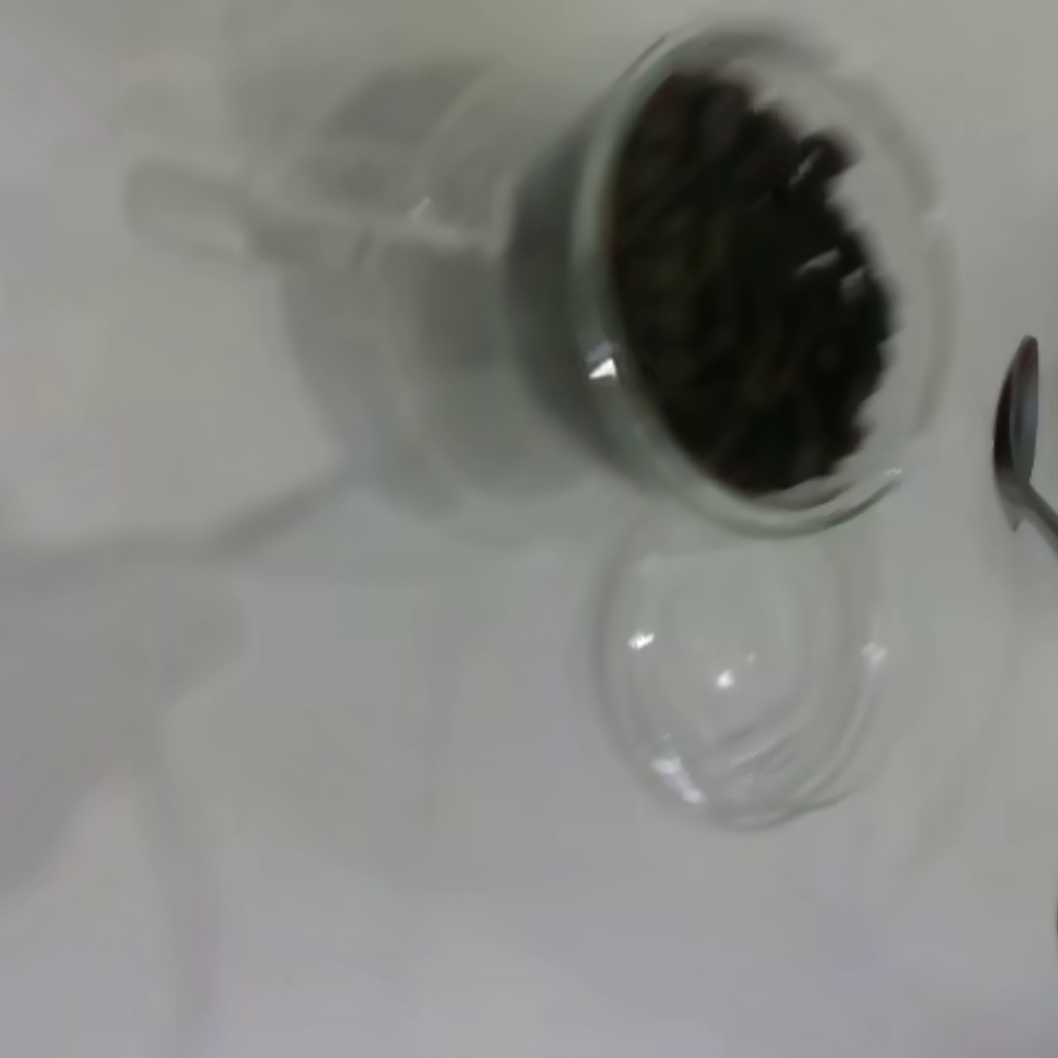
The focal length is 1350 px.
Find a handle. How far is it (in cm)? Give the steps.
Location: (210, 214)
Edges: (301, 267), (314, 197)
Span in the image = √((314 − 301)² + (267 − 197)²) = 71 px
Actual span ≈ 1.4 cm
Depth = focal length × actual span ÷ span in the image = 1350 × 1.4 ÷ 71 = 26.6 cm
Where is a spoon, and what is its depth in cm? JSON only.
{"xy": [1015, 435], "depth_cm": 40.7}
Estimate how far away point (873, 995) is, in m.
0.38
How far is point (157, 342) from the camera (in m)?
0.25
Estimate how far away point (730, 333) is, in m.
0.23
